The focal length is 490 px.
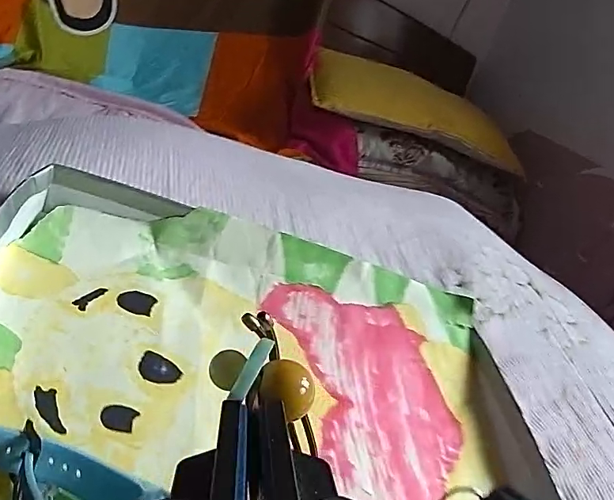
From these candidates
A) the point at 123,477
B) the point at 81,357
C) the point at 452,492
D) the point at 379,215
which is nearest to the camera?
the point at 123,477

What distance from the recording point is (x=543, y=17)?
1.515 meters

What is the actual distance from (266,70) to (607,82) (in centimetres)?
103.8

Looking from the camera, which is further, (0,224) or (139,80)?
(139,80)

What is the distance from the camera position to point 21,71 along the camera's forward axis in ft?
2.944

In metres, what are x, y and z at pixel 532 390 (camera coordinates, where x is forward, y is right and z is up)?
(0.383, 0.200, -0.117)

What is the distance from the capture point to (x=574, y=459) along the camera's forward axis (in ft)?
1.050

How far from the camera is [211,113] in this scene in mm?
1283

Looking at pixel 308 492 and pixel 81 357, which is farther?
pixel 81 357

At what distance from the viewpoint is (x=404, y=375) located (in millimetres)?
329

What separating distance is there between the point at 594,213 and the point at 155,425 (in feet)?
4.351

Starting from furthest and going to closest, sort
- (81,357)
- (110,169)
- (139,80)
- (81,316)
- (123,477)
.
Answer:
(139,80)
(110,169)
(81,316)
(81,357)
(123,477)

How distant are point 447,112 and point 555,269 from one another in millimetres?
533

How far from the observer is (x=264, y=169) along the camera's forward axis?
1.558 feet

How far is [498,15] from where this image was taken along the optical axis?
1680 millimetres

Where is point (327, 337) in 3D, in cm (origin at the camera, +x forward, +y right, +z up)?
(31.9, 1.4, -5.8)

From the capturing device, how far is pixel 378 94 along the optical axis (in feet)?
4.049

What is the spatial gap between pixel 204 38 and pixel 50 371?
49.71 inches

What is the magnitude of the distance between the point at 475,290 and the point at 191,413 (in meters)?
0.339

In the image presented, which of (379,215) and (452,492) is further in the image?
(379,215)

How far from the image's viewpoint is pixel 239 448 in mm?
95

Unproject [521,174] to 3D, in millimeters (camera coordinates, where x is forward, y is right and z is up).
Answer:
(1338, 639, 229)

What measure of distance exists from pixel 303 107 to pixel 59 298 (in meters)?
1.046
